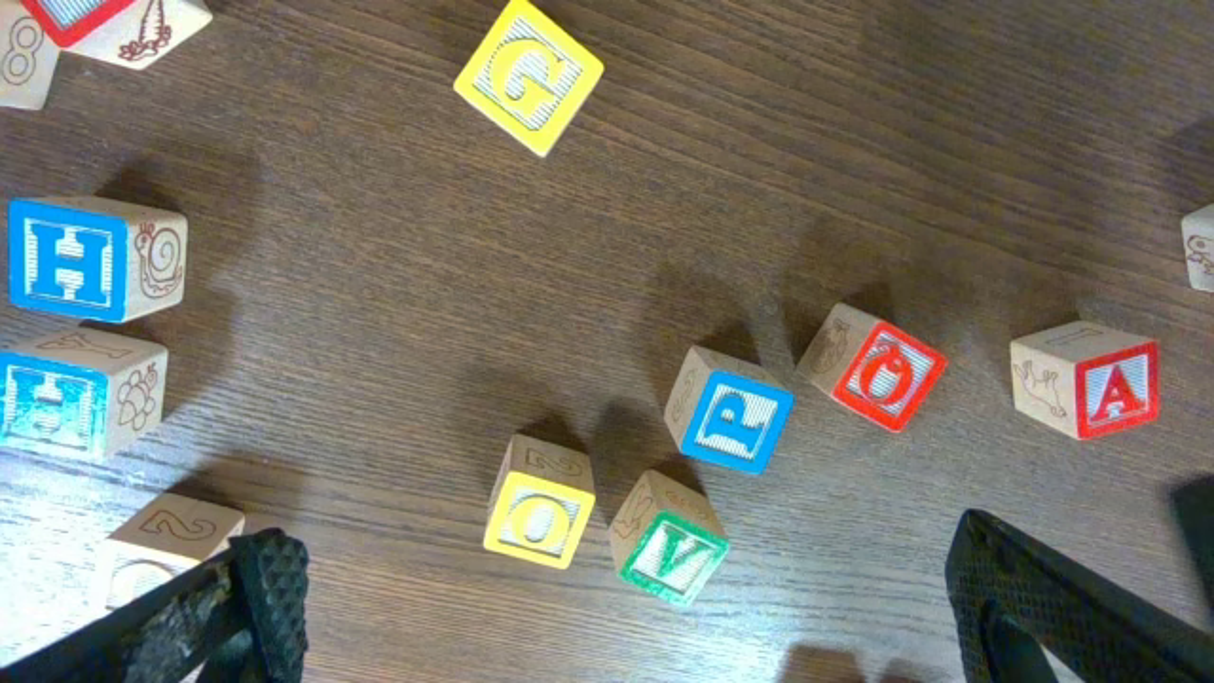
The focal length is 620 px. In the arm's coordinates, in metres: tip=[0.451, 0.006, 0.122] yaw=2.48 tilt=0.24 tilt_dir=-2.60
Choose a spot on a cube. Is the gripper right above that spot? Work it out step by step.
Cube: pixel (1085, 367)
Where the gripper would land: (573, 354)
Error right in the picture ≈ 0.173 m
Error up in the picture ≈ 0.001 m
Picture right, in the arm's axes = (cos(yaw), sin(yaw)) = (cos(2.48), sin(2.48)) = (-0.789, 0.614)
Picture up, in the arm's axes = (-sin(yaw), cos(yaw)) = (-0.614, -0.789)
Move = error right × picture right + error up × picture up = 0.173 × (-0.789, 0.614) + 0.001 × (-0.614, -0.789) = (-0.137, 0.105) m
New position = tip + move = (0.451, 0.006) + (-0.137, 0.105) = (0.314, 0.111) m
Distance to move = √((-0.137)² + 0.105²) = 0.173 m
Lined up (within 0.02 m)? 0.173 ≥ 0.02, so no
